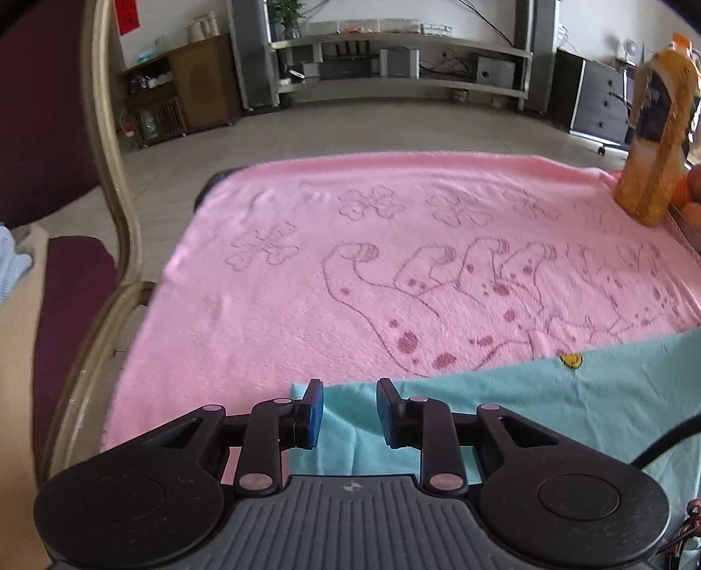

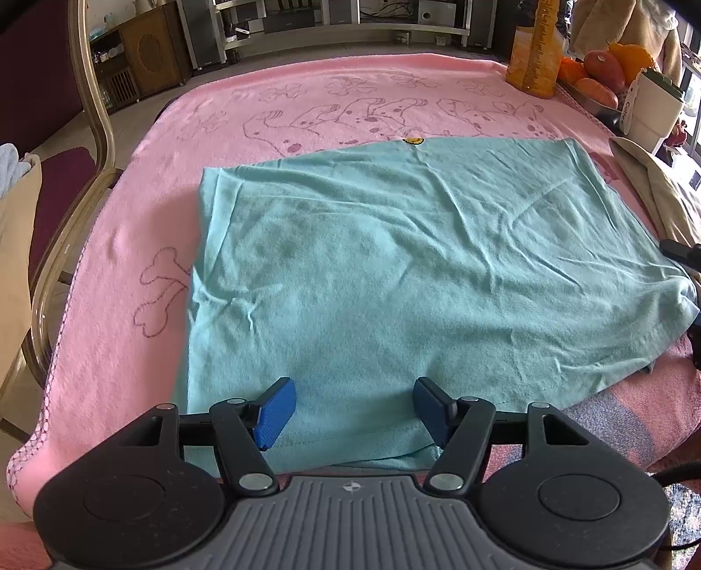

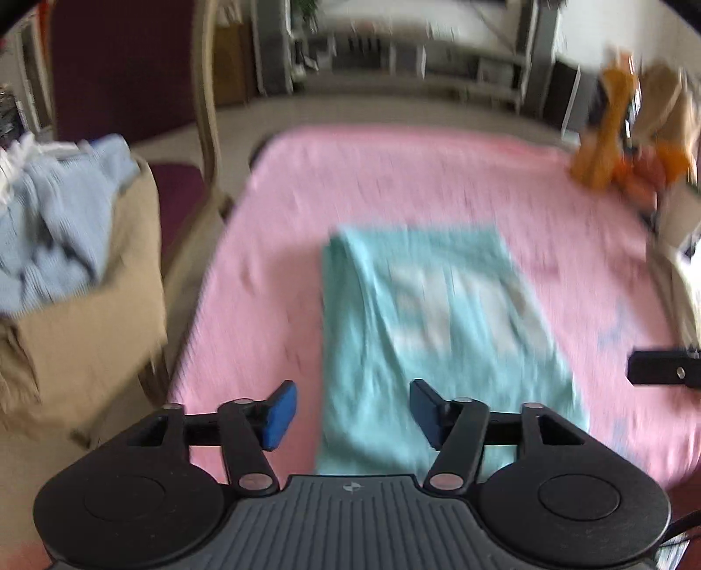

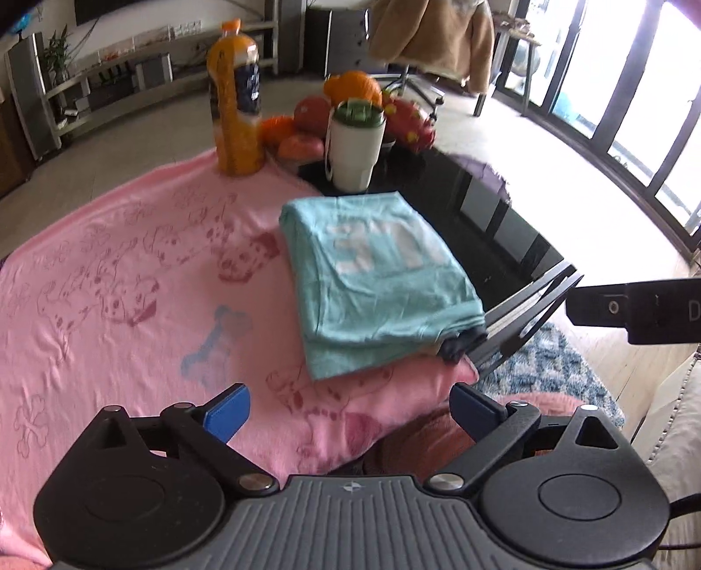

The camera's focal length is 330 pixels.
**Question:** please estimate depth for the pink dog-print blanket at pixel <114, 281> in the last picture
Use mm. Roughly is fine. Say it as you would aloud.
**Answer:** Three hundred ninety-four millimetres

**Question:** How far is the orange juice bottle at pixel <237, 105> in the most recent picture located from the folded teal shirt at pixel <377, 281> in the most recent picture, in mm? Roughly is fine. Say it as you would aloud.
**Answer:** Three hundred seventy-one millimetres

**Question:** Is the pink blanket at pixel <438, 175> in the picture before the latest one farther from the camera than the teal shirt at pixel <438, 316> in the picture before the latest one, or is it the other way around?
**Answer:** The pink blanket

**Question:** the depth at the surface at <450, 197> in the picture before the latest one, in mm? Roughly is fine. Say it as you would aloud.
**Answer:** Four hundred thirteen millimetres

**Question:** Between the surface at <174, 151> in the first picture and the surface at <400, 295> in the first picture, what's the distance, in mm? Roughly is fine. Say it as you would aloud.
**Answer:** Two thousand millimetres

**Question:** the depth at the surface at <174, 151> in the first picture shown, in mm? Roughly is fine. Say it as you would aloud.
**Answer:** One thousand five hundred ninety-six millimetres

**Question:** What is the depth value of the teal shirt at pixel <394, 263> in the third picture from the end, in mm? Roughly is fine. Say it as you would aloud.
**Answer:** One hundred ninety-three millimetres

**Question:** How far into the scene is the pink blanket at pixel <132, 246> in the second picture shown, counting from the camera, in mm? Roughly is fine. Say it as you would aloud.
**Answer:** Two hundred twenty-seven millimetres

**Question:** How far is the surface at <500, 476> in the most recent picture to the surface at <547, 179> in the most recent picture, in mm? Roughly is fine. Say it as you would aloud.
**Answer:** One thousand eight hundred ninety-seven millimetres

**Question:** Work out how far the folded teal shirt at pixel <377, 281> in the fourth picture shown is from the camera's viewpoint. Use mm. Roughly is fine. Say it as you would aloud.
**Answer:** Three hundred eighty-eight millimetres

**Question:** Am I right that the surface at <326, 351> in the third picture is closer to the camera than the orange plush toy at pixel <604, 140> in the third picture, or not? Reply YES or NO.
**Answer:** YES

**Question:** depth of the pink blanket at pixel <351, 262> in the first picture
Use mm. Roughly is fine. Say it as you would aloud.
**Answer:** Two hundred seventy-three millimetres

